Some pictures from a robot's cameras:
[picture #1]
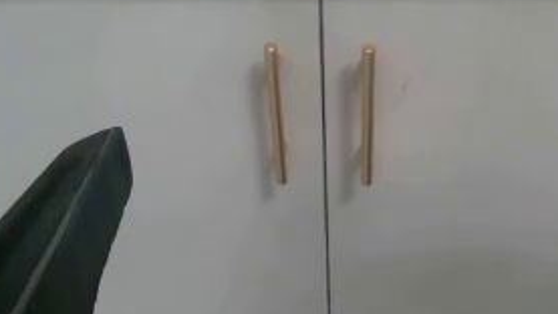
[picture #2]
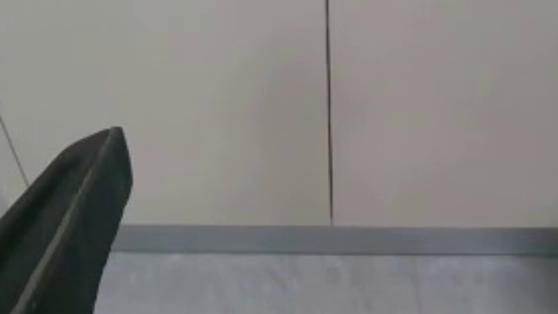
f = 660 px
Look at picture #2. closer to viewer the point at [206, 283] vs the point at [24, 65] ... point at [24, 65]
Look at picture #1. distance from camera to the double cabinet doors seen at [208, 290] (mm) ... 809
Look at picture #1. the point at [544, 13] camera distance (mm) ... 533
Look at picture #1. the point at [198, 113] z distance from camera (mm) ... 634
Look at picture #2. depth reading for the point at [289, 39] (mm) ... 755
